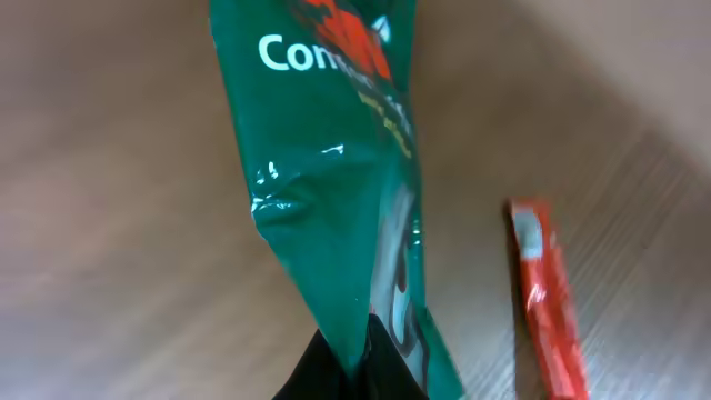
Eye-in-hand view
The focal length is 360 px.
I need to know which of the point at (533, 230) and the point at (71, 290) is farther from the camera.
point at (533, 230)
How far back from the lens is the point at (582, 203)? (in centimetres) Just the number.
27.0
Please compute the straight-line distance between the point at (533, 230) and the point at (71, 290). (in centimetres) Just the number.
27.8
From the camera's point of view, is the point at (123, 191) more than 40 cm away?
Nope.
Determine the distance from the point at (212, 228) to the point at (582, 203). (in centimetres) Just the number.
26.3
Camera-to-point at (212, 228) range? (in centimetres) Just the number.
21.0
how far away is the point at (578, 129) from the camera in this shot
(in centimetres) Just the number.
29.2
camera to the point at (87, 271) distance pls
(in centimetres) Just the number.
19.0
